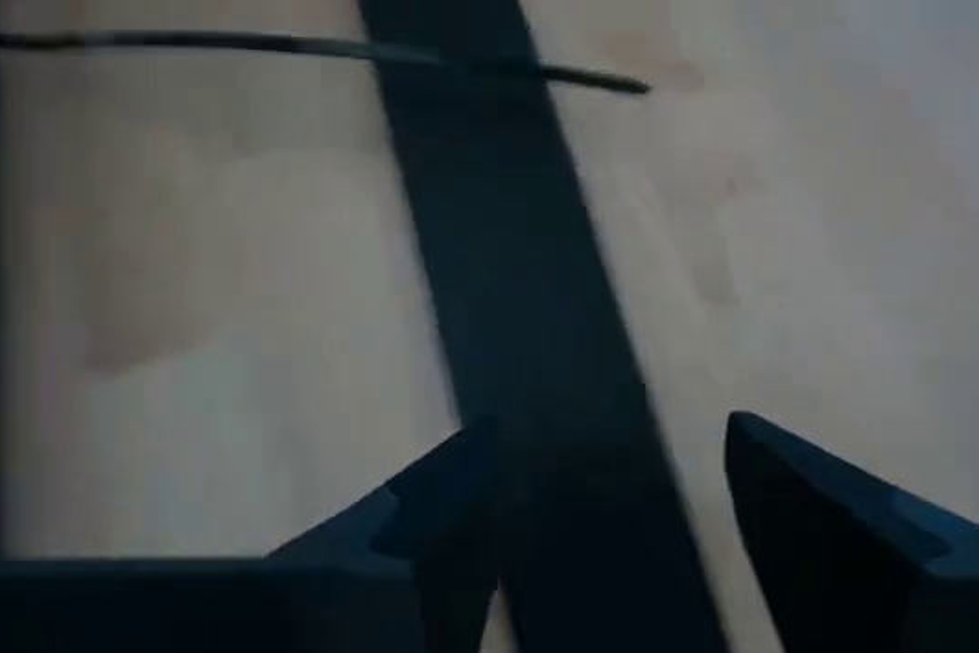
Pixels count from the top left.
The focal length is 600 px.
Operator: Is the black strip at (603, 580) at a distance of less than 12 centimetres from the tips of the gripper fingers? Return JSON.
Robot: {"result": true}
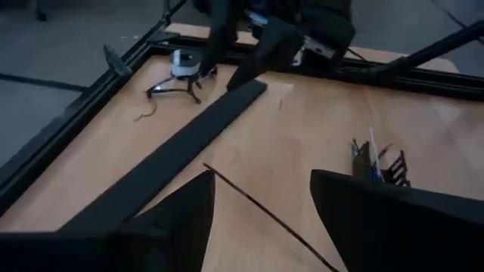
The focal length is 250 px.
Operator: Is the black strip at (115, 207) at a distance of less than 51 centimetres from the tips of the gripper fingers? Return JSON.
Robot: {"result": true}
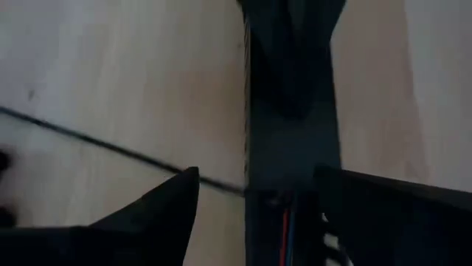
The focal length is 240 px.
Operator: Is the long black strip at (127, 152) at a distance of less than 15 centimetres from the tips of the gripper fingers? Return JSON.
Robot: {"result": true}
